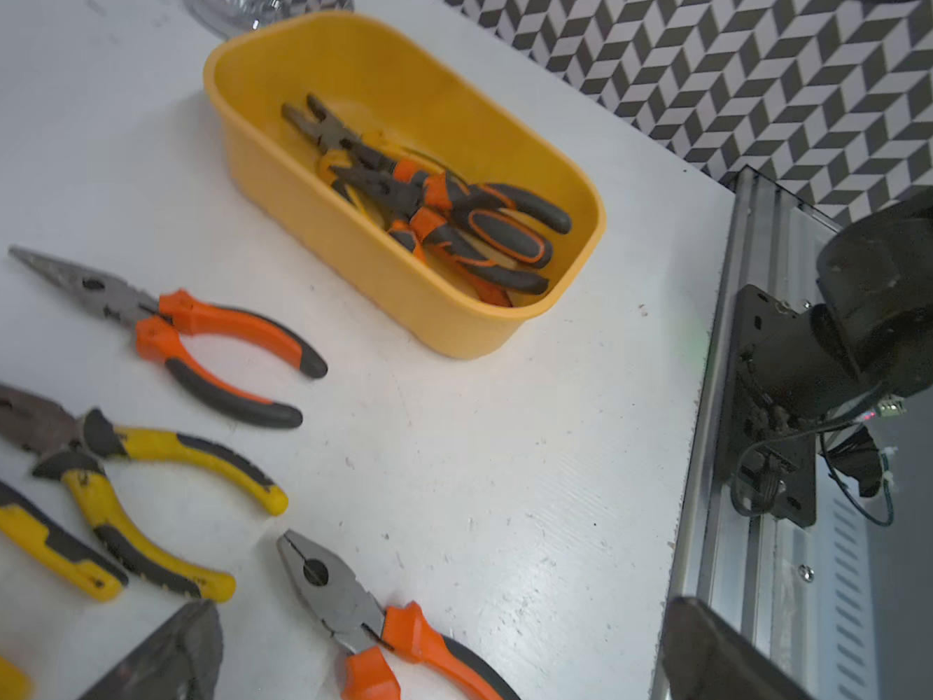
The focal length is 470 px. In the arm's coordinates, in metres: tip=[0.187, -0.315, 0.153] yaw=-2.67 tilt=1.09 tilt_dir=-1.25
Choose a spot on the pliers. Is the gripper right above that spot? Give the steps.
Pliers: pixel (361, 612)
Going straight down, the gripper lands at: (336, 652)
Error right in the image ≈ 0.008 m
Error up in the image ≈ 0.013 m
Image right, in the arm's axes = (cos(yaw), sin(yaw)) = (cos(-2.67), sin(-2.67)) = (-0.891, -0.454)
Image up, in the arm's axes = (-sin(yaw), cos(yaw)) = (0.454, -0.891)
Move = error right · image right + error up · image up = 0.008 · (-0.891, -0.454) + 0.013 · (0.454, -0.891) = (-0.001, -0.015) m
Goal = tip + move = (0.187, -0.315) + (-0.001, -0.015) = (0.186, -0.330) m
Distance to move = √((-0.001)² + (-0.015)²) = 0.015 m
Lined up (within 0.02 m)? 0.015 < 0.02, so yes
